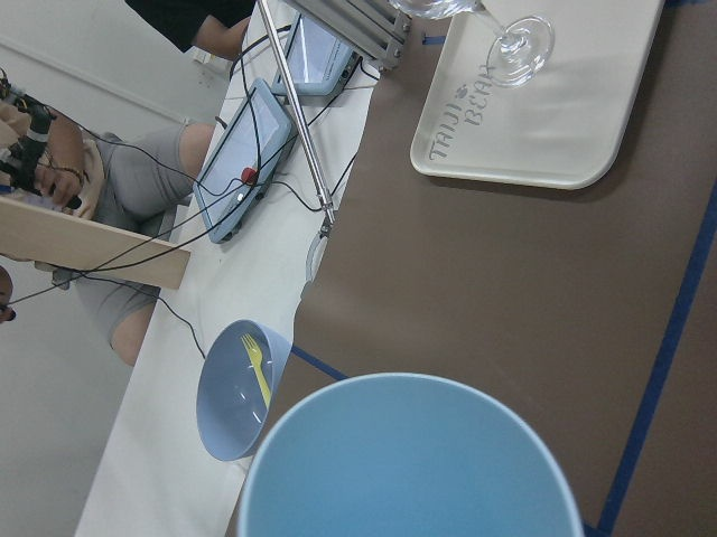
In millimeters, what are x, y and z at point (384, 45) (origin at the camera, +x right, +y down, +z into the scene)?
(30, -267, 614)

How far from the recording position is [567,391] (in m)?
0.396

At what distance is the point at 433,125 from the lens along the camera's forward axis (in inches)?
21.97

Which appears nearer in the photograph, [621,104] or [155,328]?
[621,104]

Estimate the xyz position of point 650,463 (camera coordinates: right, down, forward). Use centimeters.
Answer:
(19.4, 12.8, 34.6)

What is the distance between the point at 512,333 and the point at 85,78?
2235 mm

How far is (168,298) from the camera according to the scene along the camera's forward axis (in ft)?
3.876

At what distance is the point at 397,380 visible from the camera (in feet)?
0.643

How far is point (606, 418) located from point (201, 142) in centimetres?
108.2

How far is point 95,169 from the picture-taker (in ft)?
4.506

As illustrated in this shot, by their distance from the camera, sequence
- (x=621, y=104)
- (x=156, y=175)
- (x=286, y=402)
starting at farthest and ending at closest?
1. (x=156, y=175)
2. (x=286, y=402)
3. (x=621, y=104)

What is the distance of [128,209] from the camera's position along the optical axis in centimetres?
138.5

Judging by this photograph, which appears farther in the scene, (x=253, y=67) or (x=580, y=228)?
(x=253, y=67)

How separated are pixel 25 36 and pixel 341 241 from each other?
2.002 meters

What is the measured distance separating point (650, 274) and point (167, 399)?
3.140 feet

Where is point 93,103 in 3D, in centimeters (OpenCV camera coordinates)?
(-109.4, -69.4, 214.2)

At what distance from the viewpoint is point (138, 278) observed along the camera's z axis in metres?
1.100

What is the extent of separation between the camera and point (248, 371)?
804mm

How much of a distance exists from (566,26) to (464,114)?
0.119 meters

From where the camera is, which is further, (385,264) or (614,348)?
(385,264)

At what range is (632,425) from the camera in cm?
35.9

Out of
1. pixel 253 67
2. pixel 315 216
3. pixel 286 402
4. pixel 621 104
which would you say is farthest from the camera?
pixel 253 67

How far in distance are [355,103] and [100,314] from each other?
881 millimetres
